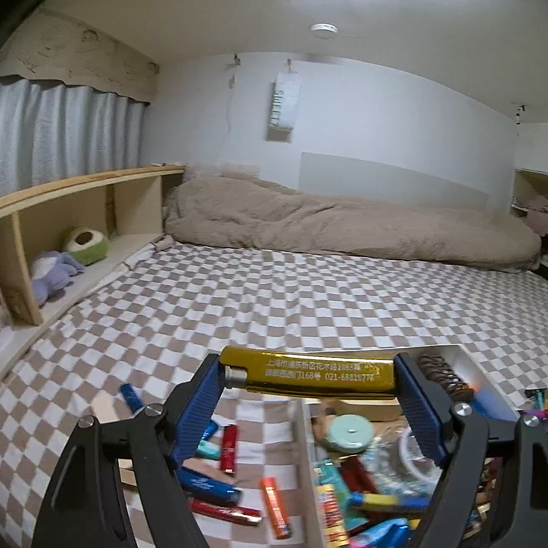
What would you say the width of the gold lighter @ (286, 373) is (m)?
Answer:
Roughly 0.017 meters.
